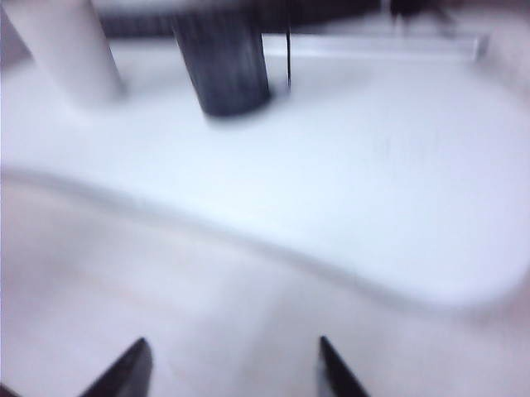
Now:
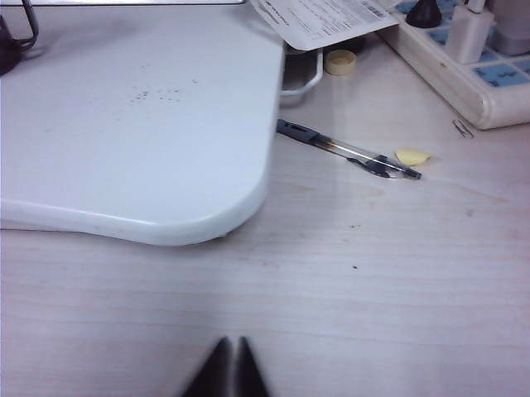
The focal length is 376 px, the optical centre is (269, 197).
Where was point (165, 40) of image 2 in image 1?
[397, 92]
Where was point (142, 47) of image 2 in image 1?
[376, 98]
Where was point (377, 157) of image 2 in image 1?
out of view
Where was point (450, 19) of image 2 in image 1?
out of view
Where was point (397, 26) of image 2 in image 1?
out of view
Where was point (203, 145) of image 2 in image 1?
[452, 214]
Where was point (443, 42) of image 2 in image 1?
out of view
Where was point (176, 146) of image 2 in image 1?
[424, 212]
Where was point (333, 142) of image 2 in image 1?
out of view
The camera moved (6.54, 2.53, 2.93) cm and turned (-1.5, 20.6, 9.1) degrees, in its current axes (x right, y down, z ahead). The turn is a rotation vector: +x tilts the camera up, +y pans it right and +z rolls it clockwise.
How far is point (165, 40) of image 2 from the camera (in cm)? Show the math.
In image 1: (397, 92)
Lens distortion: small
Corrected for the turn = (397, 92) rotated by (1.5, -20.6, -9.1) degrees = (240, 79)
Disparity in x = 240 - 165 = 75 px
Pixels from centre = 240 - 269 = -29 px
Depth = (focal length × move right - pixels from centre × move ahead) / disparity = (376 × 6.54 - (-29) × 2.93) / 75 = (2459.04 - (-84.97)) / 75 = 2544.01 / 75 = 33.9 cm
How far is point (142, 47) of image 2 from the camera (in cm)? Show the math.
In image 1: (376, 98)
Lens distortion: small
Corrected for the turn = (376, 98) rotated by (1.5, -20.6, -9.1) degrees = (221, 86)
Disparity in x = 221 - 142 = 79 px
Pixels from centre = 221 - 269 = -48 px
Depth = (focal length × move right - pixels from centre × move ahead) / disparity = (376 × 6.54 - (-48) × 2.93) / 79 = (2459.04 - (-140.64)) / 79 = 2599.68 / 79 = 32.9 cm
